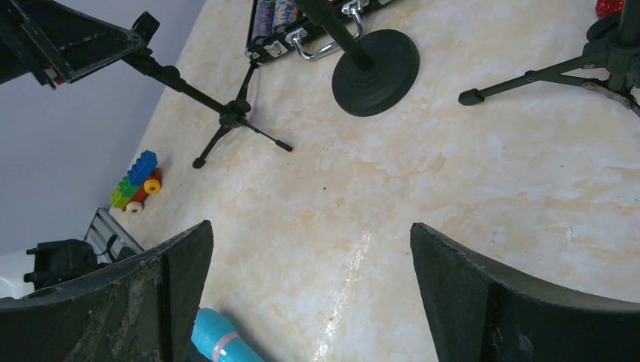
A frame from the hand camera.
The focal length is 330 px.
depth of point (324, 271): 13.9 inches.
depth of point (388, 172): 13.6 inches.
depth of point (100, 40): 12.5 inches.
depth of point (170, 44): 31.0 inches.
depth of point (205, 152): 21.2 inches.
